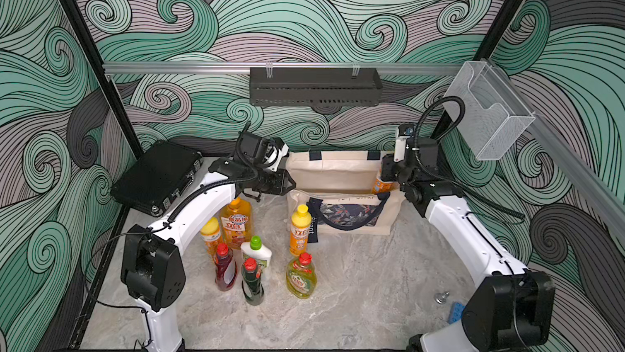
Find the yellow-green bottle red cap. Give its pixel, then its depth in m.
(302, 278), 0.789 m
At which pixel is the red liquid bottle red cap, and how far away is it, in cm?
(226, 270), 79.3 cm
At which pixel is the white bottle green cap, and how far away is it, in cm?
(254, 248), 78.5 cm
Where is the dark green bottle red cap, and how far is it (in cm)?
(254, 292), 77.5 cm
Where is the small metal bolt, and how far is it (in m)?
(440, 298), 0.848 m
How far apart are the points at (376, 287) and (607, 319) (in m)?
0.466
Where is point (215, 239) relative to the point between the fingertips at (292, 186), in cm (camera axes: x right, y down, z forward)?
-21.0, 14.3, -2.6
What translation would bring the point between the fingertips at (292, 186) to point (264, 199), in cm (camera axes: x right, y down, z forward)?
-8.3, 5.2, 25.6
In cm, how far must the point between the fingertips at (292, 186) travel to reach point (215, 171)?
29.4
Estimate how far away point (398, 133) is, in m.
0.756
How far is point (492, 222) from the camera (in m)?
0.920
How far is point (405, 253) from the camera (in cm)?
95.8
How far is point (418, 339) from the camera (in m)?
0.664
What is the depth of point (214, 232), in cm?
79.6
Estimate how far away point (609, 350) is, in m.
0.605
